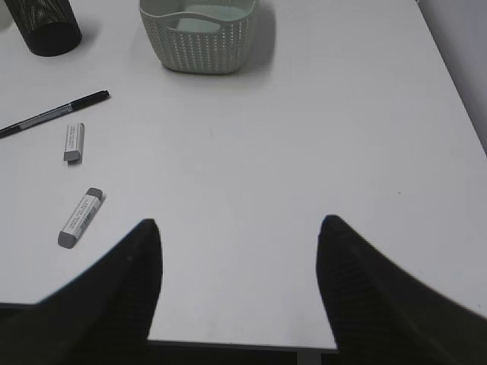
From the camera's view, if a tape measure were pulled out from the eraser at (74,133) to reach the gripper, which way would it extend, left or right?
right
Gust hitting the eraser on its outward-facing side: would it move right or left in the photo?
right
